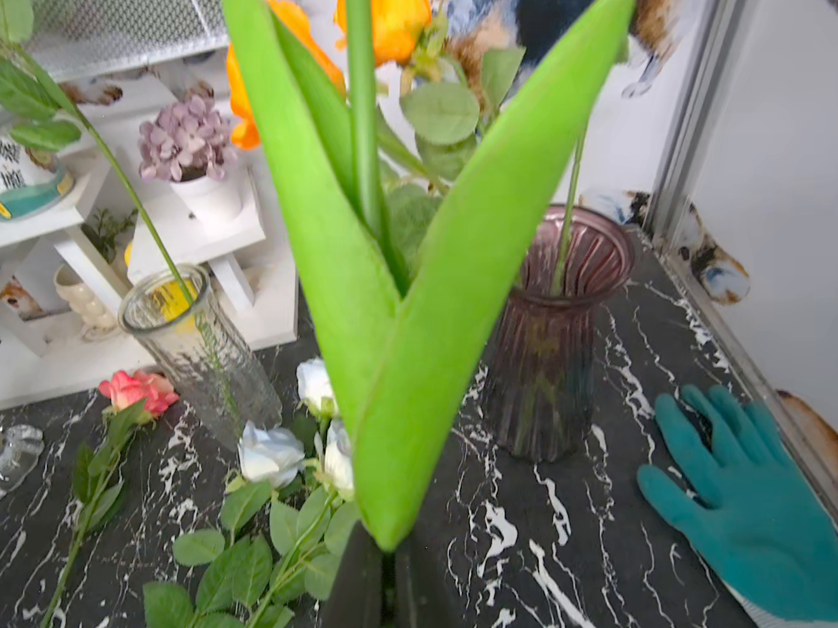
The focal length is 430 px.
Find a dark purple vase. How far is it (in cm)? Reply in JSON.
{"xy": [556, 333], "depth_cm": 30.6}
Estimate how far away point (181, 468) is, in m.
0.479
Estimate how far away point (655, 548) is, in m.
0.348
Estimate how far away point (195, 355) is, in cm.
37.5
